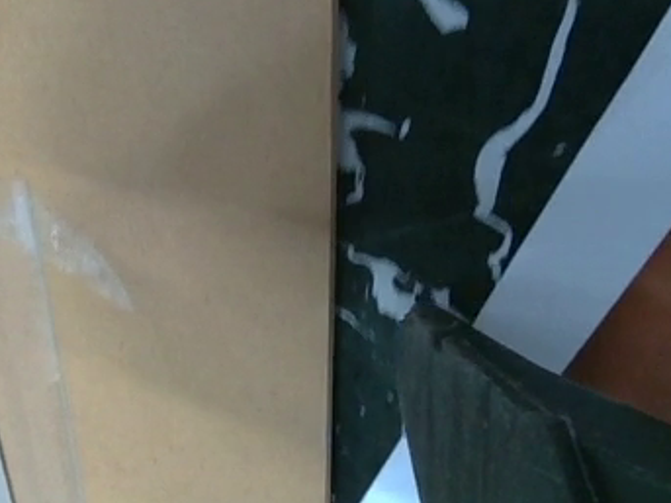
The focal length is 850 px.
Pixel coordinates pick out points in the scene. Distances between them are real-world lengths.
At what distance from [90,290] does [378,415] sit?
0.224 ft

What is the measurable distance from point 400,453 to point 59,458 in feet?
0.335

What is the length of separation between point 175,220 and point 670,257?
0.086m

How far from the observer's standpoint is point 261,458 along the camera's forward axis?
18.8cm

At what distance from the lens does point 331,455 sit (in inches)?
7.11

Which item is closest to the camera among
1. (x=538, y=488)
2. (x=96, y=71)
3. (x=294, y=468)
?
(x=538, y=488)

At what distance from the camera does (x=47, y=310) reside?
0.195m

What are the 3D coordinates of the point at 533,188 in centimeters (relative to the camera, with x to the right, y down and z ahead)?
(2.9, -1.0, 13.5)

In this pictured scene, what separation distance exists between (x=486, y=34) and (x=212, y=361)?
0.090m

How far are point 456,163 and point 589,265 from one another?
2.5 cm

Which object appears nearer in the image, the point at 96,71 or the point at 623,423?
the point at 623,423

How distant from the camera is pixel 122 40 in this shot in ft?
0.487

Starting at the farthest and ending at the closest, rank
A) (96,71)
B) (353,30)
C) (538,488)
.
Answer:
(96,71) → (353,30) → (538,488)

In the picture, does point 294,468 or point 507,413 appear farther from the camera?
point 294,468

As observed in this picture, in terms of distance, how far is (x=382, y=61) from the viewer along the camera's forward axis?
0.135 metres

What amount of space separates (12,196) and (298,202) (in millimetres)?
72

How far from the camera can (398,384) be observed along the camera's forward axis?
0.153 m

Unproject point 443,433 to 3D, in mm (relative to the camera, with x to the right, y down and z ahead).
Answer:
(15, 26, 126)

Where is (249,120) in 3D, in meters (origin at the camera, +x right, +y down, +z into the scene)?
(-0.015, -0.023, 0.146)

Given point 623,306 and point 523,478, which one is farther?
point 623,306

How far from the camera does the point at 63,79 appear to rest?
0.159 m

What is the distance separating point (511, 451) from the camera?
0.332 feet

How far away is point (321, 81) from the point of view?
0.137 m
